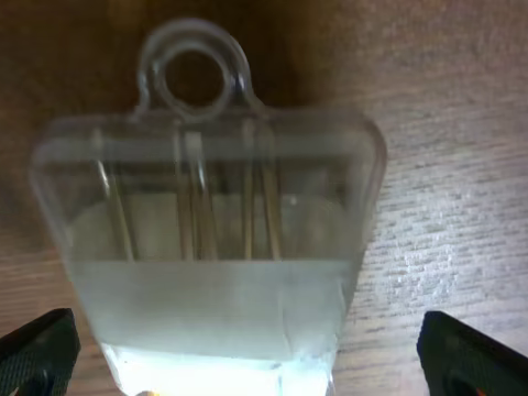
Measured in the wrist cam image, the container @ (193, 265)'s vertical distance from the end effector's aim line is 1 inch up.
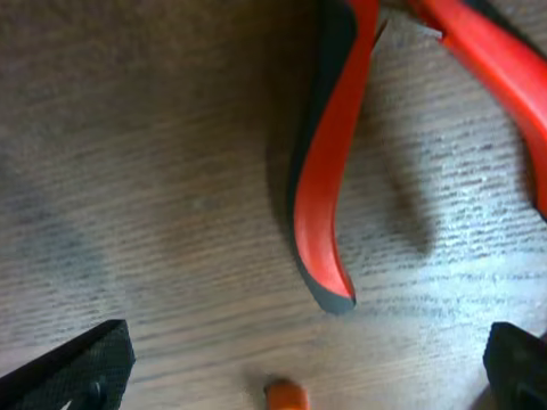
Measured in the wrist cam image, the orange pliers @ (496, 51)'s vertical distance from the end effector's aim line is 3 inches up.
